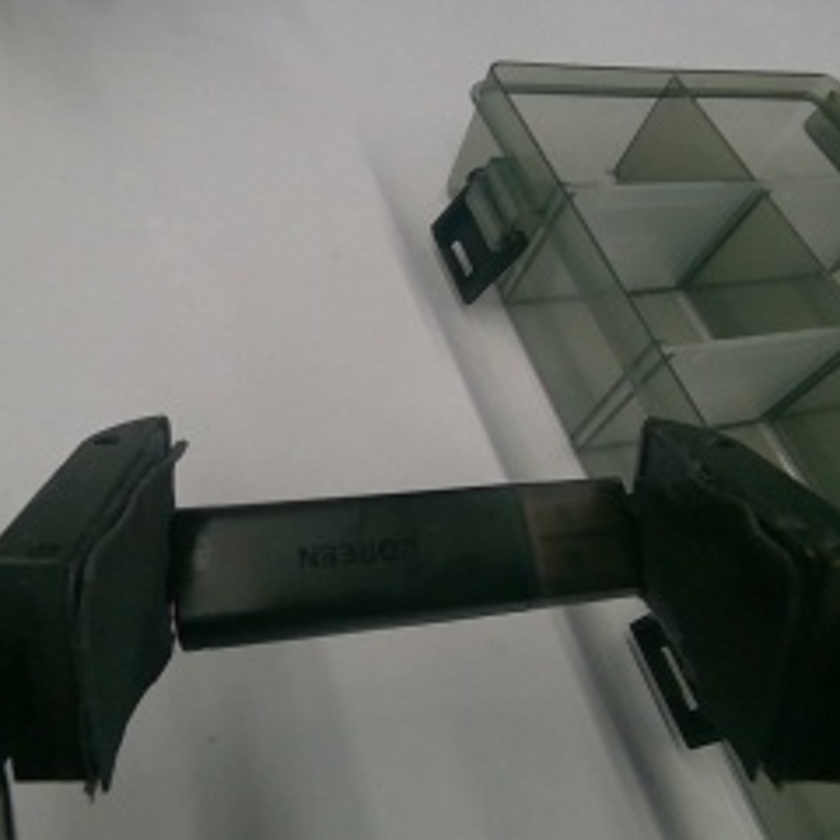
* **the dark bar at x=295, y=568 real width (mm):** 14
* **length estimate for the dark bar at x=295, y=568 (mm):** 51
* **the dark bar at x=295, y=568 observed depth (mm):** 81
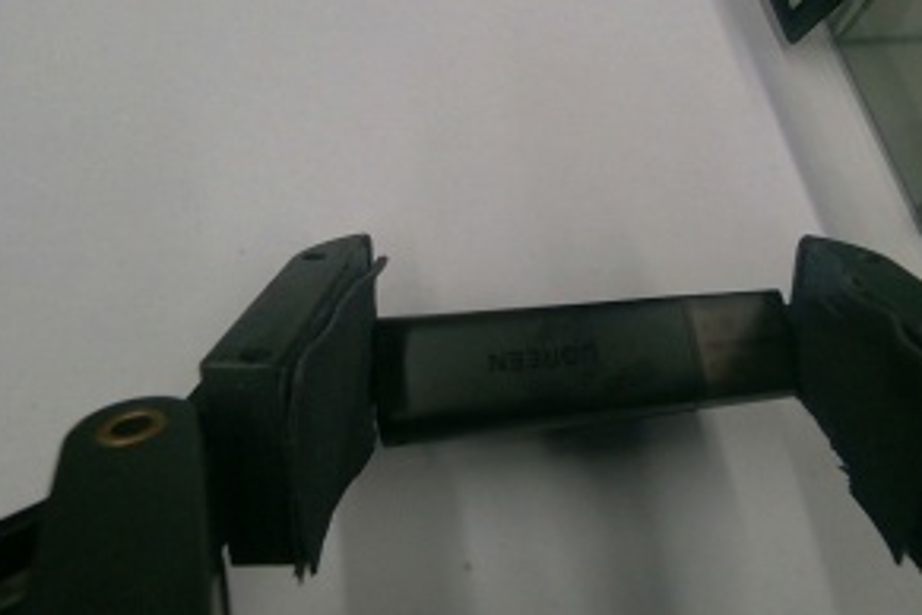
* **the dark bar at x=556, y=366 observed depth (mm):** 83
